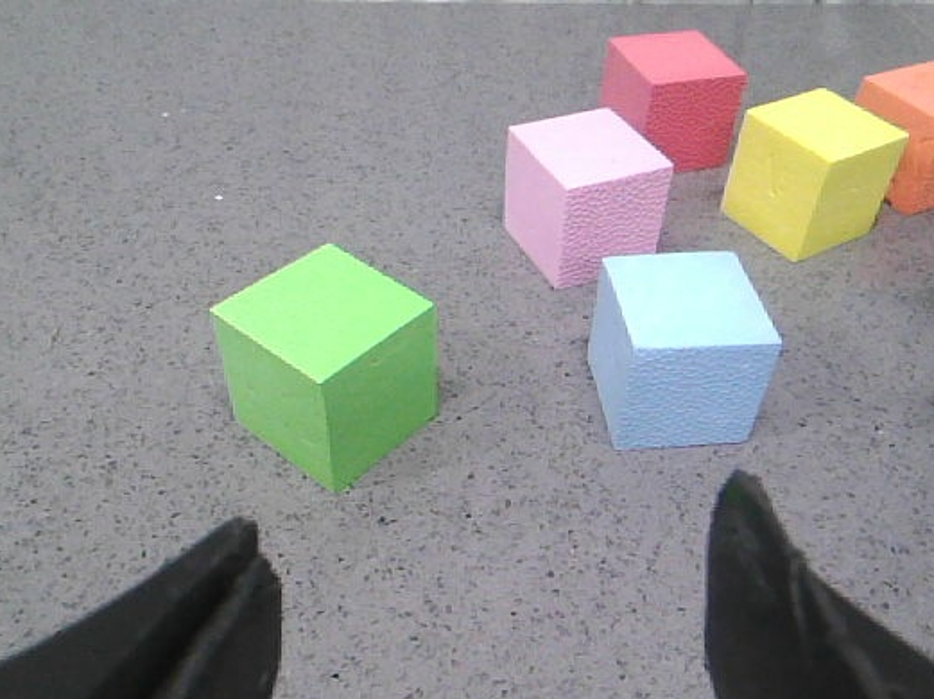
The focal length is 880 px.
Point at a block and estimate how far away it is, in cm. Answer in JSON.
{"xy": [325, 341], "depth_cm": 32.0}
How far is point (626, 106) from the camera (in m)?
0.521
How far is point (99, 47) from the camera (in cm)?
61.8
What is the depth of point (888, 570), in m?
0.336
